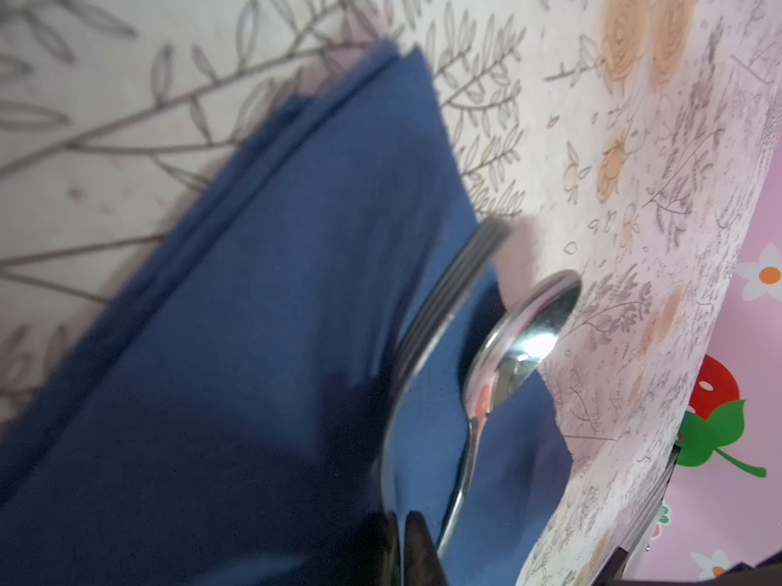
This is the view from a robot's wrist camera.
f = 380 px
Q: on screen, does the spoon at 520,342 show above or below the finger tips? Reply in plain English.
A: In the camera image, the spoon at 520,342 is above the finger tips.
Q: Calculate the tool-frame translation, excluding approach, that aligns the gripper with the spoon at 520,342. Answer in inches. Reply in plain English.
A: Shift 1.3in right and 1.4in up.
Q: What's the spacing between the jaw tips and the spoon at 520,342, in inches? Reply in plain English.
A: The fingertips are 2.1in from the spoon at 520,342.
